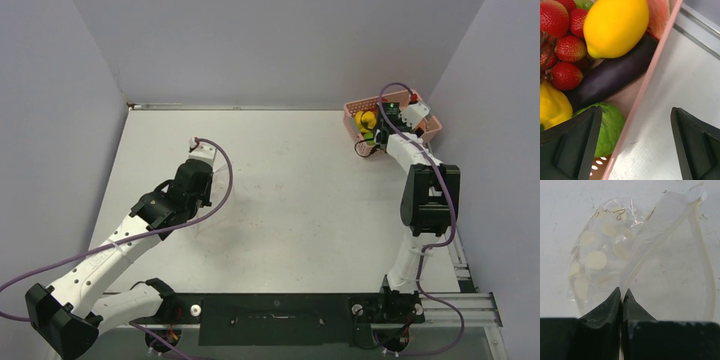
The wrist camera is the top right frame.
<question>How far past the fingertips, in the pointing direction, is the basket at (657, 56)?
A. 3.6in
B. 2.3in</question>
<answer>B</answer>
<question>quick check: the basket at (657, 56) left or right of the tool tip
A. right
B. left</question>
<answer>A</answer>
